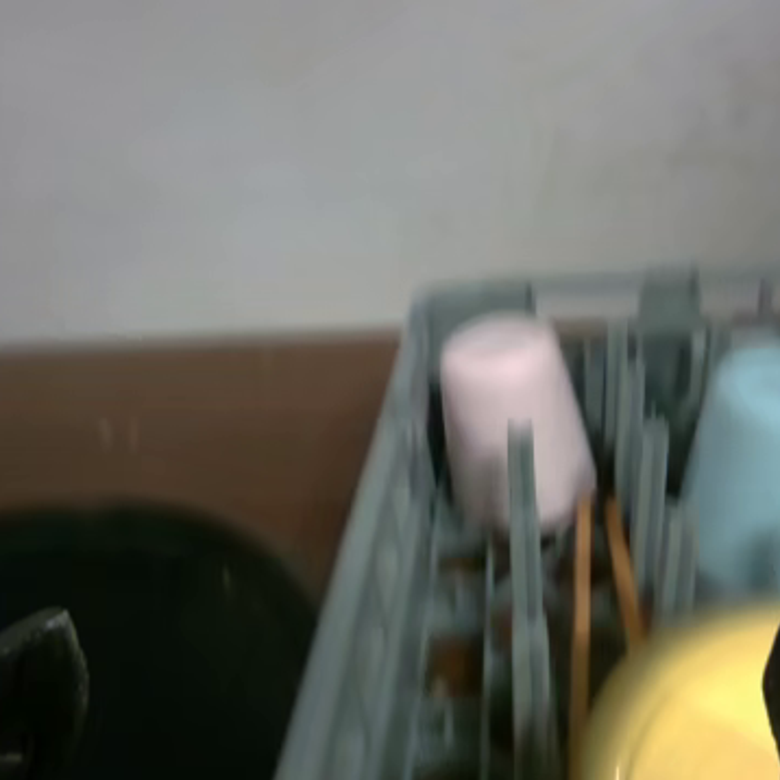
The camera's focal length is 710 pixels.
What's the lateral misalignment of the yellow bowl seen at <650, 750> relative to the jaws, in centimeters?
Right by 5.2 centimeters.
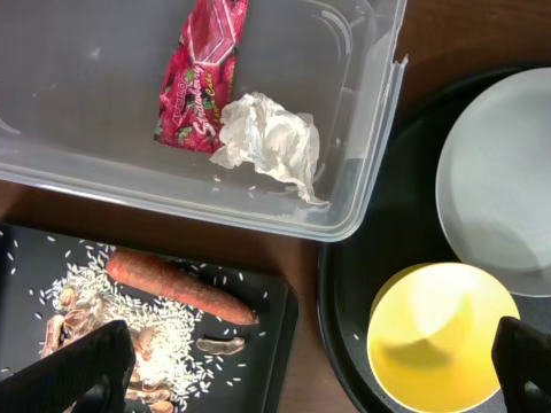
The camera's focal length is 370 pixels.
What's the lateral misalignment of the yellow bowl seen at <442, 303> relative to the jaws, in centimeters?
Right by 11.0 centimeters.
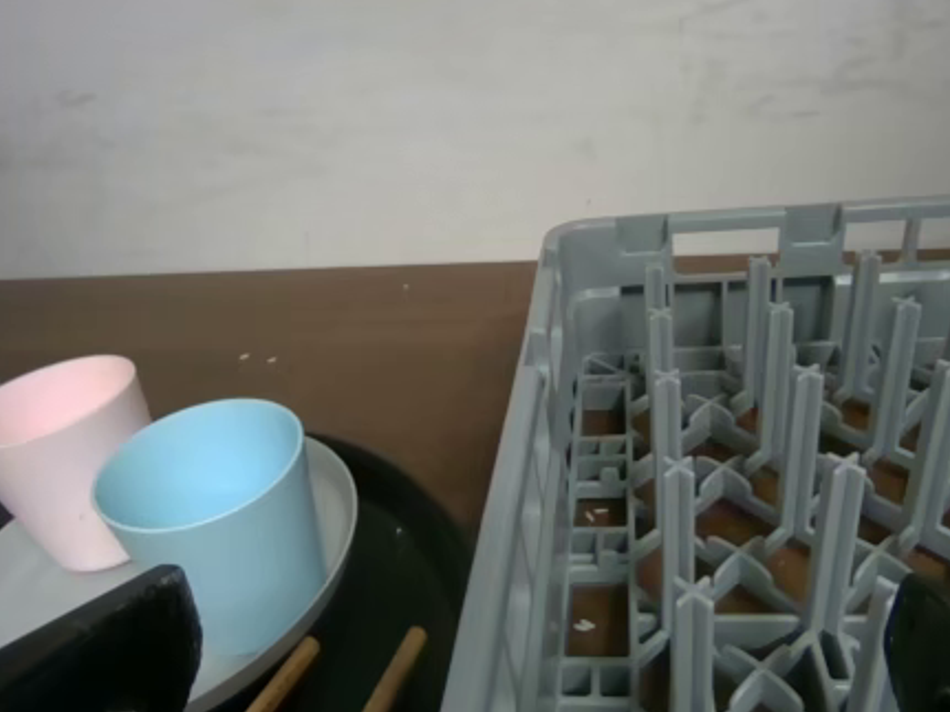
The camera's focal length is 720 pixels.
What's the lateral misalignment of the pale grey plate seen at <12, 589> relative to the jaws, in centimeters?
Left by 24.9 centimeters.
